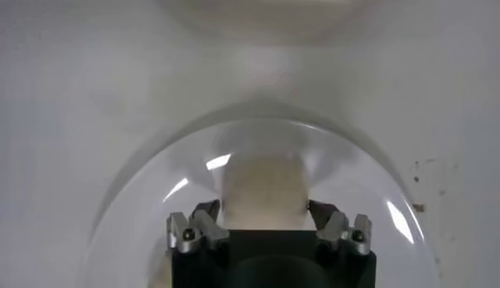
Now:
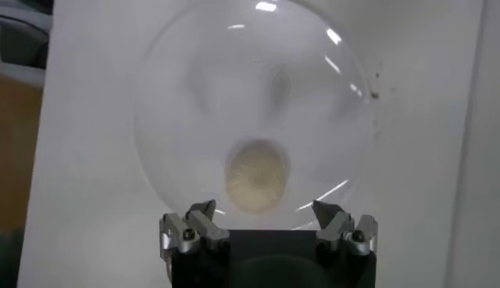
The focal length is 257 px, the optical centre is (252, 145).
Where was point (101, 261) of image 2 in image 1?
out of view
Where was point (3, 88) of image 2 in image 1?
out of view
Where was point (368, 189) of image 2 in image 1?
out of view
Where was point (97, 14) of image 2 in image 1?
[15, 186]
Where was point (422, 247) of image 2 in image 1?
out of view
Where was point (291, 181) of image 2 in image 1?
out of view
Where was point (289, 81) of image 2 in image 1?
[300, 221]
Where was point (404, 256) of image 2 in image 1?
out of view
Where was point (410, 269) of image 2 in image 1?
out of view
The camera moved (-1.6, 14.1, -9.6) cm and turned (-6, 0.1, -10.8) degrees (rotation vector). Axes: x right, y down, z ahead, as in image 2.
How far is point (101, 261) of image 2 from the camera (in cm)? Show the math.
In image 1: out of view, so can't triangulate
Depth ≈ 33.6 cm
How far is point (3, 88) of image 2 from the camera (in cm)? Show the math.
In image 1: out of view, so can't triangulate
Depth ≈ 92.3 cm
